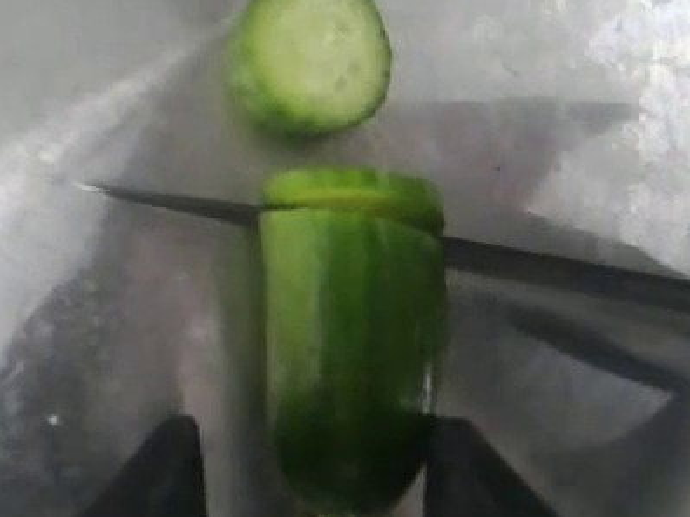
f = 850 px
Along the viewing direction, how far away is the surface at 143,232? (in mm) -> 127mm.
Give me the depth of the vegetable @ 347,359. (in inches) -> 4.2in.
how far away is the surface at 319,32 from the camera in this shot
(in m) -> 0.123m.
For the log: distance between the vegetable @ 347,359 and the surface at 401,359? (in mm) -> 7mm.
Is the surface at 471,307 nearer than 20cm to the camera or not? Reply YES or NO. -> YES.
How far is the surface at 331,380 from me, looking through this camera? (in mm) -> 108mm.
